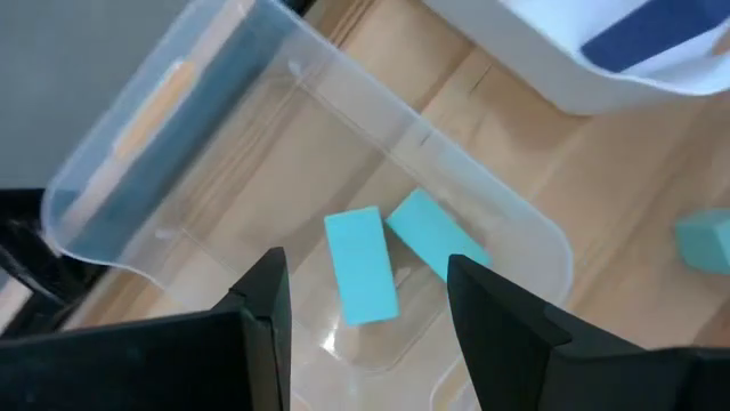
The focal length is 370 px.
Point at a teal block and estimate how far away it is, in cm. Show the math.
Pixel: (700, 228)
Edges: (702, 211), (702, 270)
Size in the image = 270 − 211 = 59 px
Actual size ≈ 3.5 cm
Depth = focal length × actual size ÷ size in the image = 370 × 3.5 ÷ 59 = 21.9 cm
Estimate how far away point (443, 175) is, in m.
0.232
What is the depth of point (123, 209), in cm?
21.1
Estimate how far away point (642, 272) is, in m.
0.232
